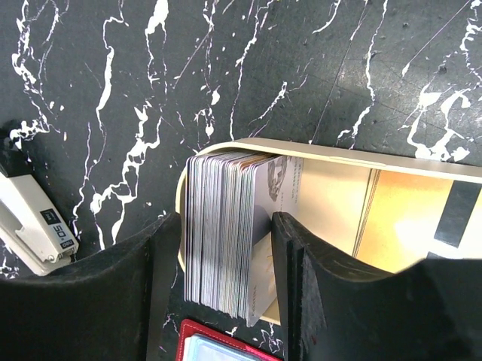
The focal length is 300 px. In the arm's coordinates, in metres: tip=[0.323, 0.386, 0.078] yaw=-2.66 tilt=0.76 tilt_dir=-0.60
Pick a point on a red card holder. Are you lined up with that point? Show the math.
Red card holder: pixel (190, 327)
Going straight down, the gripper lands at: (225, 216)
Gap right in the picture ≈ -0.059 m
Gap up in the picture ≈ -0.124 m
Picture right, in the arm's axes = (cos(yaw), sin(yaw)) = (cos(-2.66), sin(-2.66)) = (-0.886, -0.463)
Picture up, in the arm's axes = (-sin(yaw), cos(yaw)) = (0.463, -0.886)
Move = gap right × picture right + gap up × picture up = -0.059 × (-0.886, -0.463) + (-0.124) × (0.463, -0.886) = (-0.005, 0.137) m
Goal = tip + move = (0.323, 0.386) + (-0.005, 0.137) = (0.318, 0.523) m
Distance to move = √((-0.005)² + 0.137²) = 0.137 m
Lined up (within 0.02 m)? 0.137 ≥ 0.02, so no
